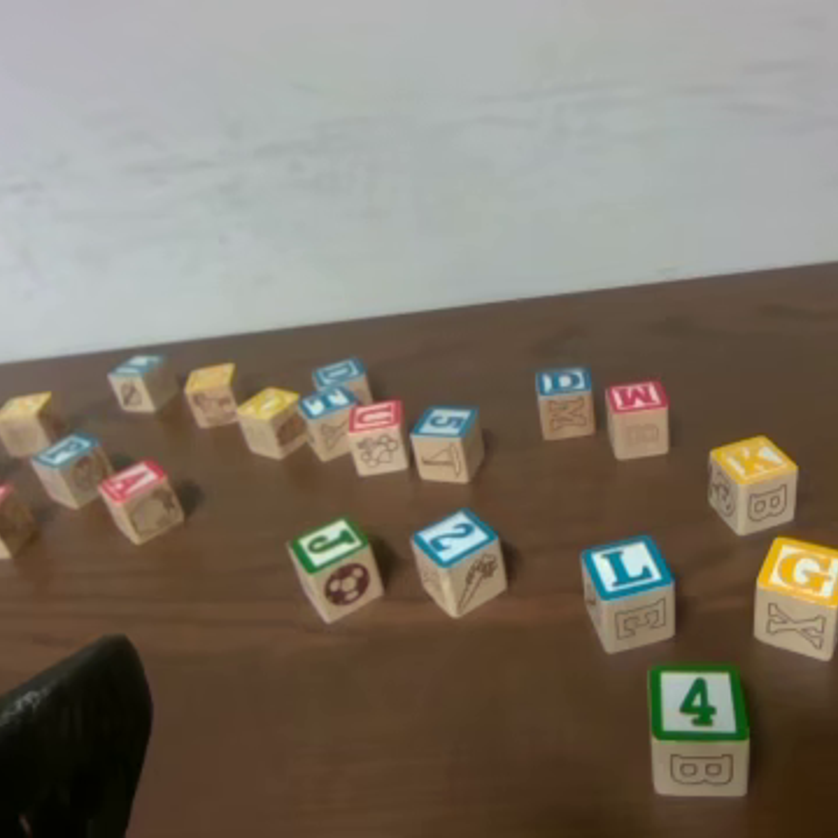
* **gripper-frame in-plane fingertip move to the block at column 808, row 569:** right: 4.5 inches, down: 4.0 inches
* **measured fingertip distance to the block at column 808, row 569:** 8.9 inches
